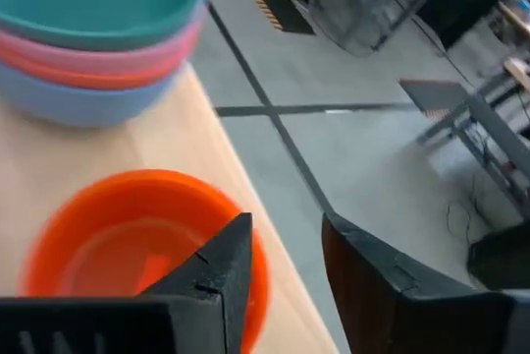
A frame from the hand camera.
### If the left half of the photo were blacked out, could you still see the part of the pink bowl located at x=68, y=59?
[A] no
[B] yes
[A] no

### If I pad the canvas so the orange bowl located at x=123, y=234 ends up centred, which side needs no padding, right or left?
[A] left
[B] right
[B] right

### Would rotating the camera to the right push the pink bowl located at x=68, y=59 further from the centre of view?
[A] no
[B] yes
[B] yes

